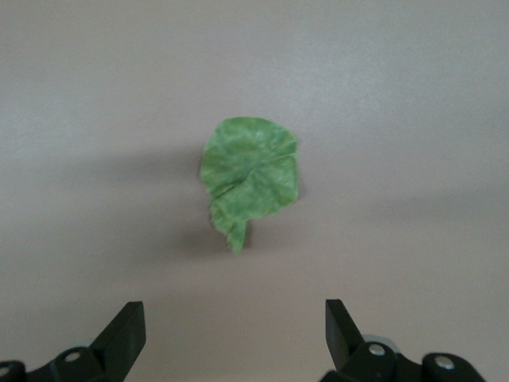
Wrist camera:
[request] how far forward must the claw go to be level with the lettuce @ (248, 177)
[reply] 17.8 centimeters
[request] How far apart sideways are the gripper tips and the lettuce @ (248, 177), and in what direction?
[reply] 0.4 centimeters to the right
[request] Looking through the gripper camera, what's the vertical distance between the gripper's aim line and the lettuce @ (248, 177)?
[reply] 5.5 centimeters up
